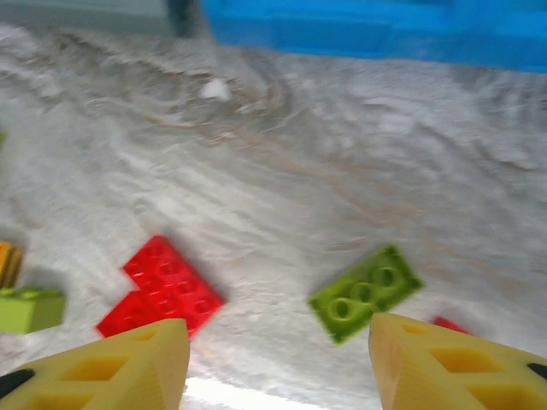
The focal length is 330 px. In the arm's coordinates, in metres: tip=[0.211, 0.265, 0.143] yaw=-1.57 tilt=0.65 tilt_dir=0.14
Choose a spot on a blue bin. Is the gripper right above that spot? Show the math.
Blue bin: at (497, 33)
Going straight down, the gripper lands at: (298, 297)
Offset right in the image ≈ 0.115 m
Offset up in the image ≈ 0.143 m
Image right, in the arm's axes = (cos(yaw), sin(yaw)) = (cos(-1.57), sin(-1.57)) = (0.001, -1.000)
Image up, in the arm's axes = (-sin(yaw), cos(yaw)) = (1.000, 0.001)
Move = offset right * image right + offset up * image up = 0.115 * (0.001, -1.000) + 0.143 * (1.000, 0.001) = (0.143, -0.115) m
New position = tip + move = (0.211, 0.265) + (0.143, -0.115) = (0.354, 0.150) m
Distance to move = sqrt(0.143^2 + (-0.115)^2) = 0.184 m
Lined up (within 0.02 m)? 0.184 >= 0.02, so no
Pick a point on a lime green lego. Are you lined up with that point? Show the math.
Lime green lego: at (382, 279)
Going straight down, the gripper lands at: (298, 297)
Offset right in the image ≈ 0.051 m
Offset up in the image ≈ 0.011 m
Image right, in the arm's axes = (cos(yaw), sin(yaw)) = (cos(-1.57), sin(-1.57)) = (0.001, -1.000)
Image up, in the arm's axes = (-sin(yaw), cos(yaw)) = (1.000, 0.001)
Move = offset right * image right + offset up * image up = 0.051 * (0.001, -1.000) + 0.011 * (1.000, 0.001) = (0.011, -0.051) m
New position = tip + move = (0.211, 0.265) + (0.011, -0.051) = (0.222, 0.214) m
Distance to move = sqrt(0.011^2 + (-0.051)^2) = 0.052 m
Lined up (within 0.02 m)? 0.052 >= 0.02, so no
